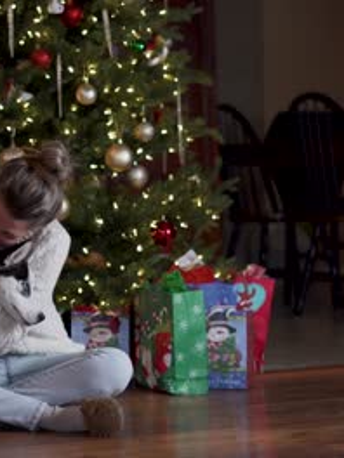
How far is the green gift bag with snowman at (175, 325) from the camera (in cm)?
371.5
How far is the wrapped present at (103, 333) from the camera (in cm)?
393.4
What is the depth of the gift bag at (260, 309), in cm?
403.9
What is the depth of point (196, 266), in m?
3.934
